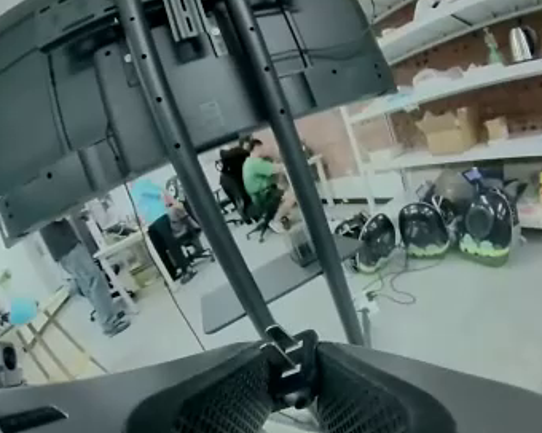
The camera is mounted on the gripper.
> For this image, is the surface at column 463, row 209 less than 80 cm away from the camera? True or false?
false
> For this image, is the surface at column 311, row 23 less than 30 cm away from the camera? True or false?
false
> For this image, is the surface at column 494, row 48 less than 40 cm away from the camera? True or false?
false
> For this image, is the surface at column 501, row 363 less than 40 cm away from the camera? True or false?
false
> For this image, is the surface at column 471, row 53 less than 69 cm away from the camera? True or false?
false
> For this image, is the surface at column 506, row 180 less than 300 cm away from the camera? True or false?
true
